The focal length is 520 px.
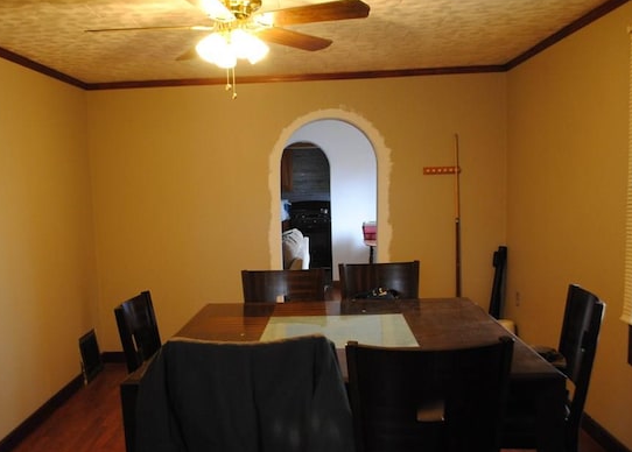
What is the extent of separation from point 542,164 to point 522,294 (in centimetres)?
97

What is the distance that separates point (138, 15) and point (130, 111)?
170cm

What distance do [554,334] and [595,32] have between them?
70.6 inches

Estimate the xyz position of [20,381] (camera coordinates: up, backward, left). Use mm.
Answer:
(-938, -3045, 1780)

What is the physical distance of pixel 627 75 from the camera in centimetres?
257

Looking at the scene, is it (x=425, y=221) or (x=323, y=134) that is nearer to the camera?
(x=425, y=221)

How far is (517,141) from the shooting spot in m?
3.92

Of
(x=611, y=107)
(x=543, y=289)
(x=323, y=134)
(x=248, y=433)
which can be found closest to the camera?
(x=248, y=433)

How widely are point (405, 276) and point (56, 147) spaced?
2.56 metres

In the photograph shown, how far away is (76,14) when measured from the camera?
8.12 ft

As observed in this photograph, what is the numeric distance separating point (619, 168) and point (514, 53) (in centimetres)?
137

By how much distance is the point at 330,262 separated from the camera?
780 centimetres

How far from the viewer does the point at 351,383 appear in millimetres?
1439

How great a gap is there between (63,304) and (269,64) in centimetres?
223

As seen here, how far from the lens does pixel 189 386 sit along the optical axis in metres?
1.33

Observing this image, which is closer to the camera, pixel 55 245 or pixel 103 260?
pixel 55 245

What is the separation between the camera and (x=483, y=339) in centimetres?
202

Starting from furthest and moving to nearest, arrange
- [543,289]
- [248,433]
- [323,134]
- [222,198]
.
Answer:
1. [323,134]
2. [222,198]
3. [543,289]
4. [248,433]

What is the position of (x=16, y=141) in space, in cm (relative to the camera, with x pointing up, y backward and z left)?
(51, -310, 182)

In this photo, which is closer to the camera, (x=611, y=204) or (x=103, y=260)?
(x=611, y=204)

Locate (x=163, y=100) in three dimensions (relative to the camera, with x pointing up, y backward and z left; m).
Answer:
(0.99, -4.11, 1.21)

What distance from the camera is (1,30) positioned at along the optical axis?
2662 millimetres

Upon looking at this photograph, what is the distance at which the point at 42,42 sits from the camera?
2906 mm
